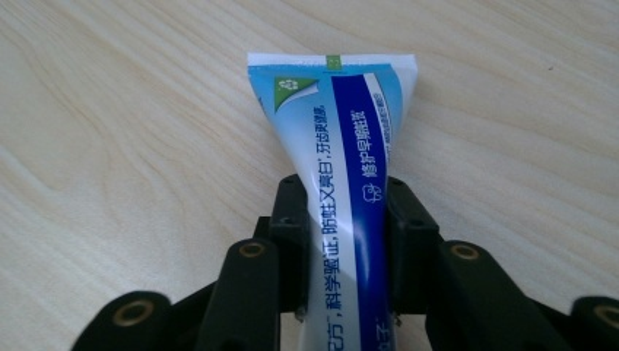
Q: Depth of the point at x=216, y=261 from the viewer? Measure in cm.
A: approximately 11.6 centimeters
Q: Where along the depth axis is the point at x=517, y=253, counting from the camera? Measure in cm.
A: approximately 11.3 centimeters
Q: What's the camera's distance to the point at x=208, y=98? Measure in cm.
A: approximately 13.4 centimeters
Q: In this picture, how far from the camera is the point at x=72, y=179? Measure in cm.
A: approximately 12.6 centimeters
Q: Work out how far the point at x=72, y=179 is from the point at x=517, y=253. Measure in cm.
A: approximately 17.2 centimeters
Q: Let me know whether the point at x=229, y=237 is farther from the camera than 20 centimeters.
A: no
